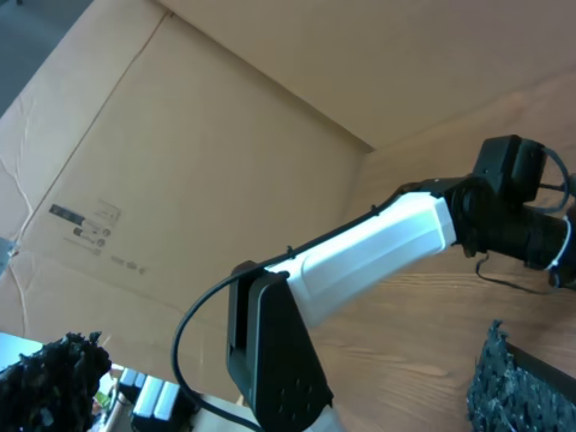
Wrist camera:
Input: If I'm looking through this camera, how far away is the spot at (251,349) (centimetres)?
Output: Somewhere near 31.3 centimetres.
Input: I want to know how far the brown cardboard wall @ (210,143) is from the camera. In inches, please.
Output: That's 38.6 inches.
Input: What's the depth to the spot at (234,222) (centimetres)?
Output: The spot at (234,222) sits about 98.0 centimetres away.
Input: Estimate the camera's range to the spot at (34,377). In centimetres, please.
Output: Somewhere near 7.2 centimetres.
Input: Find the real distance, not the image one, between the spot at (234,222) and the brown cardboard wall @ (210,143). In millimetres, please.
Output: 208 millimetres
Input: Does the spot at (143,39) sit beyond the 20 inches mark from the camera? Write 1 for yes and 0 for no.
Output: 1
